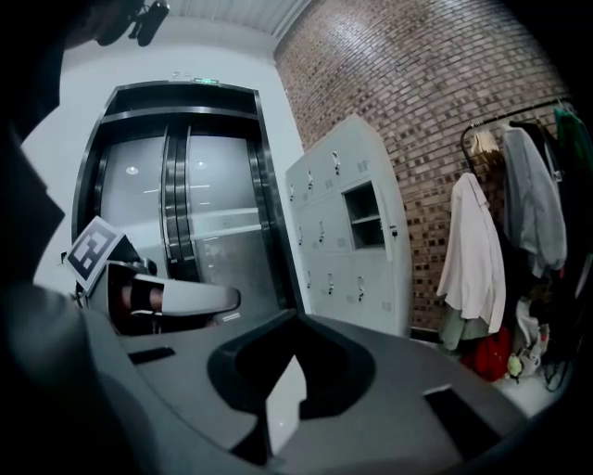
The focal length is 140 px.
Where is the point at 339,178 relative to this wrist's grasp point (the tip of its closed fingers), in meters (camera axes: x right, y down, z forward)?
(0.310, -0.452, 0.812)

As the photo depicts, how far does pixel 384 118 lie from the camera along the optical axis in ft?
2.851

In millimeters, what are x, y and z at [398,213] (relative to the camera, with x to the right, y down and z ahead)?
(705, -148, 831)

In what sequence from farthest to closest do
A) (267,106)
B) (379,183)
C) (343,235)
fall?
(267,106)
(343,235)
(379,183)

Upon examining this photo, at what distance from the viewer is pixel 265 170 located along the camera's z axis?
1448 mm

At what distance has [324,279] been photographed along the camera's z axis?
3.914ft

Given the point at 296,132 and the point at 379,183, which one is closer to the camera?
the point at 379,183

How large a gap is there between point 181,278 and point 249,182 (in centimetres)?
118.8

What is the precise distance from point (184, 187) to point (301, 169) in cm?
113.1

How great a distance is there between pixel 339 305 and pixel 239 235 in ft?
3.742

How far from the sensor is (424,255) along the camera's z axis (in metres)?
0.849

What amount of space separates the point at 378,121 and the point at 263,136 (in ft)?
3.959

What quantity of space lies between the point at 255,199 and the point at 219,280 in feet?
2.990

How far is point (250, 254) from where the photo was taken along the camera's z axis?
137.7cm

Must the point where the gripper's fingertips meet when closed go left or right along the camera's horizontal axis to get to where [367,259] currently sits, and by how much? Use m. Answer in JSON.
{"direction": "right", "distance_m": 0.466}

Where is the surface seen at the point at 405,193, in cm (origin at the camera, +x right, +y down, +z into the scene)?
(85.4, -32.9, 91.1)

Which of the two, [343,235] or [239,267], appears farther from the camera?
[239,267]

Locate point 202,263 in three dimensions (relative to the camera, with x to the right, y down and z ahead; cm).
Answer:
(-85.8, 25.2, 112.8)

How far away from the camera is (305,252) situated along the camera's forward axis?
1362mm

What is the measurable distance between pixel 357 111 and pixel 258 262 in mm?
1828

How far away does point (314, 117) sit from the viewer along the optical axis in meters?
1.489

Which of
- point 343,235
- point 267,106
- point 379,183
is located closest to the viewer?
point 379,183

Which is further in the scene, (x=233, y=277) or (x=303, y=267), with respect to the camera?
(x=303, y=267)

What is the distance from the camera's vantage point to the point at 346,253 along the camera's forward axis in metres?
0.975

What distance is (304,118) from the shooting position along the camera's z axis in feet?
5.356

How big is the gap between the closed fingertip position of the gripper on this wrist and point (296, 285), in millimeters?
1326

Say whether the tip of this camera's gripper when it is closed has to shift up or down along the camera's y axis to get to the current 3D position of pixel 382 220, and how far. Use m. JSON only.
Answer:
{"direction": "up", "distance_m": 0.115}
